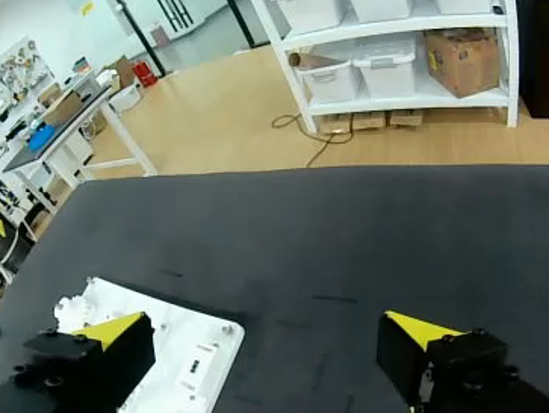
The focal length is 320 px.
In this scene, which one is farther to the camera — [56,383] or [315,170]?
[315,170]

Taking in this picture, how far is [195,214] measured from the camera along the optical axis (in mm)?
461

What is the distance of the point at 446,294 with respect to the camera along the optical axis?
24.4 centimetres

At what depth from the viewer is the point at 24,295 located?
0.52m

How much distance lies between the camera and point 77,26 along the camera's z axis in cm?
322.6

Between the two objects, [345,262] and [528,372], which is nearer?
[528,372]

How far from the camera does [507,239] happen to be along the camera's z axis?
0.805ft

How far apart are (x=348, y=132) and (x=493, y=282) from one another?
4.874ft

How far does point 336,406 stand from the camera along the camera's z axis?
0.22m

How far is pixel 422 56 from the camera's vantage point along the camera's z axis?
55.56 inches

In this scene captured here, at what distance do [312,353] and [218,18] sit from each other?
353.3cm

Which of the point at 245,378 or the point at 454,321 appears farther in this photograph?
the point at 245,378

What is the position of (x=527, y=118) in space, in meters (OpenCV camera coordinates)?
(1.236, -0.434, 1.166)

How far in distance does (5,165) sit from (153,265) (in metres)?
2.63

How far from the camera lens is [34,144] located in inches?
60.69

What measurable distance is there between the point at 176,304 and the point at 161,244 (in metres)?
0.12

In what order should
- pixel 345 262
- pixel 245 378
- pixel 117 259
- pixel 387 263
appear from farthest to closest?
pixel 117 259 → pixel 345 262 → pixel 387 263 → pixel 245 378

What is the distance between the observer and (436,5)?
1.00m

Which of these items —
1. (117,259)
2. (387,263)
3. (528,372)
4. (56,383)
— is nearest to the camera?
(56,383)

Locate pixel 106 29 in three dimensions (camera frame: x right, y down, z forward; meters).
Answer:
(-2.172, -2.283, 3.255)

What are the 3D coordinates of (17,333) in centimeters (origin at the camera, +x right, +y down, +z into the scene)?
(-51.4, 25.2, 44.6)

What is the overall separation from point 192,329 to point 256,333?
0.07 meters

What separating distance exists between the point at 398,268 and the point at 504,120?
1.46 m
